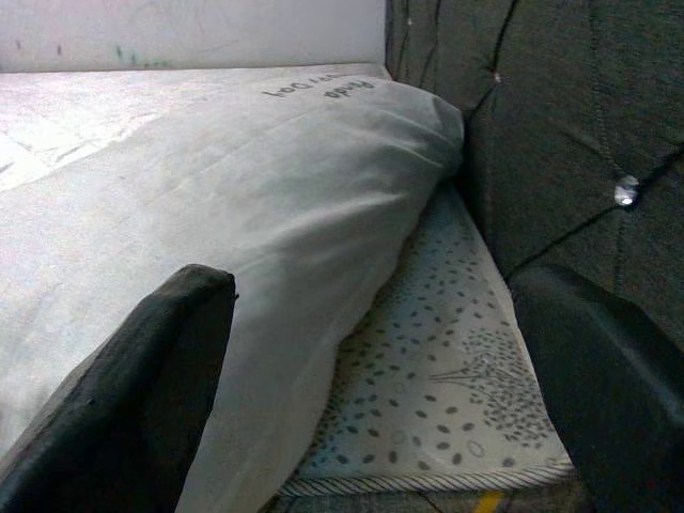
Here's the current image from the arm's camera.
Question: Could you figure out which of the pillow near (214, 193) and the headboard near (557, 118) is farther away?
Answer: That would be the headboard.

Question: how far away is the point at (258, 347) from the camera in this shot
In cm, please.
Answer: About 20.3 centimetres from the camera.

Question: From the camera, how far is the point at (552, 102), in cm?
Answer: About 32.0 centimetres.

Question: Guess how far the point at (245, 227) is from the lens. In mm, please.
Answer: 247 millimetres, roughly.

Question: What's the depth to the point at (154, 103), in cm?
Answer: The camera is 99.5 centimetres from the point at (154, 103).

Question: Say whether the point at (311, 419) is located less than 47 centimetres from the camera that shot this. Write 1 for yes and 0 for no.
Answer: 1

